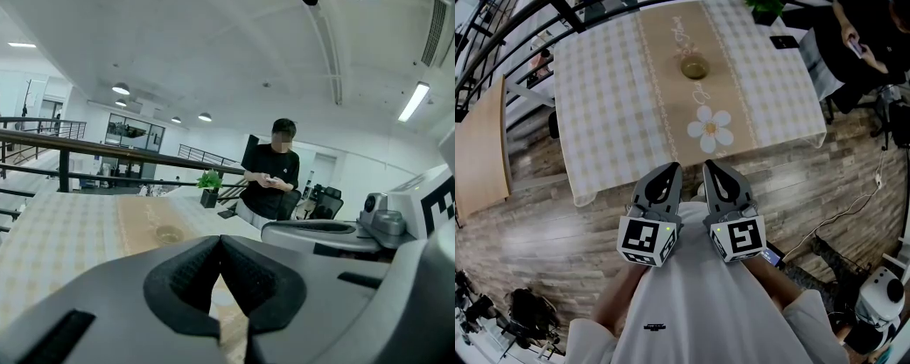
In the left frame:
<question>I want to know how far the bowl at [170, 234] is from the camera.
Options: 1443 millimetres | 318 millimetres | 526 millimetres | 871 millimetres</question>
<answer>526 millimetres</answer>
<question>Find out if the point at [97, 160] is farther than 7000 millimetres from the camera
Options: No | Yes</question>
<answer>No</answer>
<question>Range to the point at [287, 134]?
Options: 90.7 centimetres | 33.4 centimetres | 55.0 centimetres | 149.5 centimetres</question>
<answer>90.7 centimetres</answer>
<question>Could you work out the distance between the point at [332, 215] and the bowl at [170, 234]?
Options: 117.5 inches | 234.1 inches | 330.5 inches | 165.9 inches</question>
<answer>117.5 inches</answer>
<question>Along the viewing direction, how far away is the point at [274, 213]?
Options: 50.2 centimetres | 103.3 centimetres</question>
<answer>103.3 centimetres</answer>
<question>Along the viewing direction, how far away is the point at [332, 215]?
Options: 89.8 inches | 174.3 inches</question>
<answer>89.8 inches</answer>
